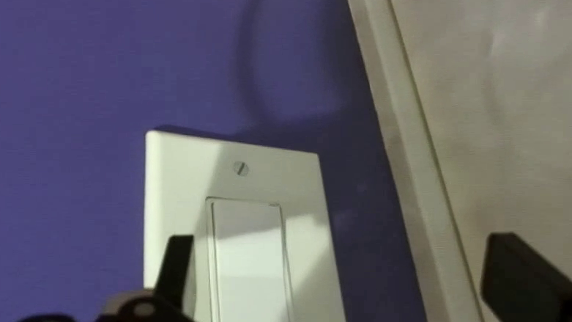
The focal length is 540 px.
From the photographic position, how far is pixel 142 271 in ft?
0.62

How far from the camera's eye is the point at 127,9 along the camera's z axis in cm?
24.0

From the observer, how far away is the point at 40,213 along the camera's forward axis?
183mm

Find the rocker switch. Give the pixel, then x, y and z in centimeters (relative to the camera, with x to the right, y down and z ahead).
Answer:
(249, 278), at (-1.4, 4.5, 20.1)

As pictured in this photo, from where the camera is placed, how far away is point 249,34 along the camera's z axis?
10.45 inches

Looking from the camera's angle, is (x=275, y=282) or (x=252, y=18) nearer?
(x=275, y=282)

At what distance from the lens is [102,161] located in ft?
0.66

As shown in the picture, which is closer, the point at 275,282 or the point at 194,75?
the point at 275,282

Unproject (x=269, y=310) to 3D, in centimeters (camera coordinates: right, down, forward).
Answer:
(-0.6, 5.6, 19.8)

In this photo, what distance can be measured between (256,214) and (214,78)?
6.8 centimetres

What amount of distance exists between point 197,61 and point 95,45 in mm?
45

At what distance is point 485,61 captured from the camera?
238 mm

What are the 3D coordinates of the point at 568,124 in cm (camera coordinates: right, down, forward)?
(9.9, -1.3, 20.1)

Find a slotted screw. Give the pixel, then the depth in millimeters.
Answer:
(242,167), 224 millimeters

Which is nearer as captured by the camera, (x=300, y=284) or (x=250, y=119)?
(x=300, y=284)

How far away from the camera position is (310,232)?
0.22m

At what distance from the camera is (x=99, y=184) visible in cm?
19.7

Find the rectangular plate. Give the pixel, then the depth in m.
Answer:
[311, 271], 0.215 m

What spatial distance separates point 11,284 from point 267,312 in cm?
9.0

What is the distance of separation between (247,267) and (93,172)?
0.07m
